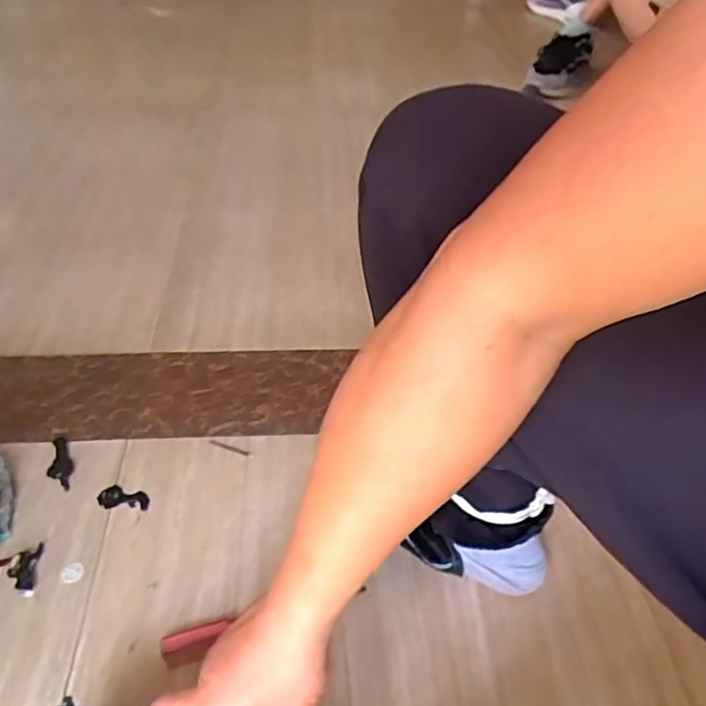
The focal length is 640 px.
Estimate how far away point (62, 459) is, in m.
0.745
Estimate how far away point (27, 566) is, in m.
0.645
